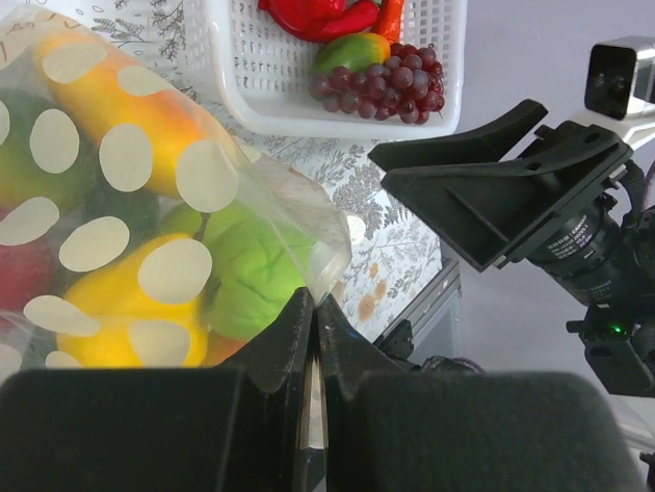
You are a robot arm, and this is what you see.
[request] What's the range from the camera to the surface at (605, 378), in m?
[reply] It's roughly 0.308 m from the lens.
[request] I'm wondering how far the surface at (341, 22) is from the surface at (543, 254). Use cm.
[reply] 30.9 cm or so.
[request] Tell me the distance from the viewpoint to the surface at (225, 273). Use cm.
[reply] Looks like 14.8 cm.
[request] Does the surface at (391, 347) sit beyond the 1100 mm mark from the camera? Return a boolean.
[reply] False
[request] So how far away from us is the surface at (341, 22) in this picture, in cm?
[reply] Looks like 42.3 cm.
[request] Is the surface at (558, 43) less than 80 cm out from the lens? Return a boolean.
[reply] True
